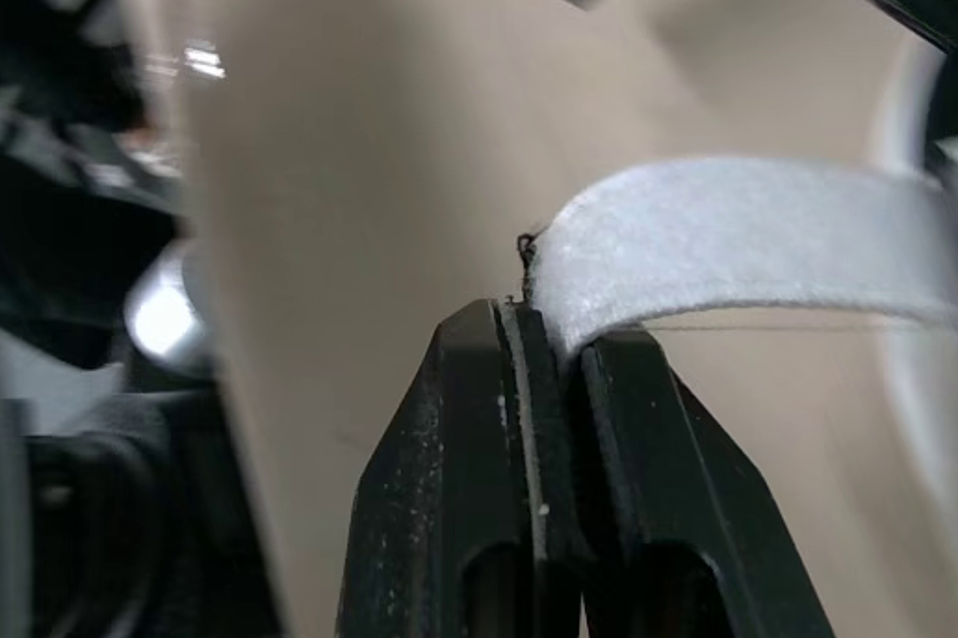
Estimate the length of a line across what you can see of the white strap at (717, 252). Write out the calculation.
Actual size ≈ 4.9 cm
Endpoints: (530, 269), (945, 232)
Size in pixels = √((945 − 530)² + (269 − 232)²) = 417 px
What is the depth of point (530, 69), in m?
0.178
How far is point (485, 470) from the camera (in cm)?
6.1
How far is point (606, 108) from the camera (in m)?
0.166
